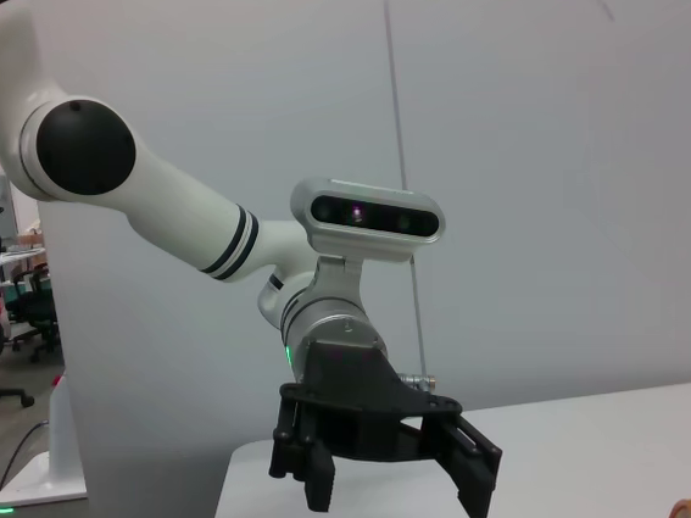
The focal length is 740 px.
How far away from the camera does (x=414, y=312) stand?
35.49 inches

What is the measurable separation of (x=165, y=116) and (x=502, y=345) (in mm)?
486

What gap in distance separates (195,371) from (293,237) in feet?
1.17

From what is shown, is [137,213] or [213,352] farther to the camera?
[213,352]

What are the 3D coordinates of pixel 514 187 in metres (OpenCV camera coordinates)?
(0.201, -0.085, 0.877)

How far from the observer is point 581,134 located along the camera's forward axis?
0.87 metres

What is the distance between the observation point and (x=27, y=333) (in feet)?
16.24

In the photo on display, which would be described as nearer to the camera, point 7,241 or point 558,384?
point 558,384

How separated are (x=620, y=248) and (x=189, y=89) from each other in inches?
21.26

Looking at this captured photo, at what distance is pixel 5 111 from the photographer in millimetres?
459

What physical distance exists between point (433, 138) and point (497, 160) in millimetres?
81

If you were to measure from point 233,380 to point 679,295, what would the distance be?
544 millimetres

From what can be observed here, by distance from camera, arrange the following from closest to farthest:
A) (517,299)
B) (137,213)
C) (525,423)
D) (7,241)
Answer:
(137,213)
(525,423)
(517,299)
(7,241)

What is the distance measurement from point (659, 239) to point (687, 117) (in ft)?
0.47

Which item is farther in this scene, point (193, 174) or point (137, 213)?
point (193, 174)

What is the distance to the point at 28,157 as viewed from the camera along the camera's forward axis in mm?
457

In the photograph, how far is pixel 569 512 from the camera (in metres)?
0.59

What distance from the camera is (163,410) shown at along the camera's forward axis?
89.3 centimetres

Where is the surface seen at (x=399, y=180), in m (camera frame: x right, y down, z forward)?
(0.064, -0.093, 0.880)

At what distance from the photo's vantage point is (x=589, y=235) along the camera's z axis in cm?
88.2

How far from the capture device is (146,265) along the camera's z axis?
0.87 metres

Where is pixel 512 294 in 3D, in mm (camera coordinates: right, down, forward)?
(203, 43, 894)

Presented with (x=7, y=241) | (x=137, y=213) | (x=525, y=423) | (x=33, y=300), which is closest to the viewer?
(x=137, y=213)
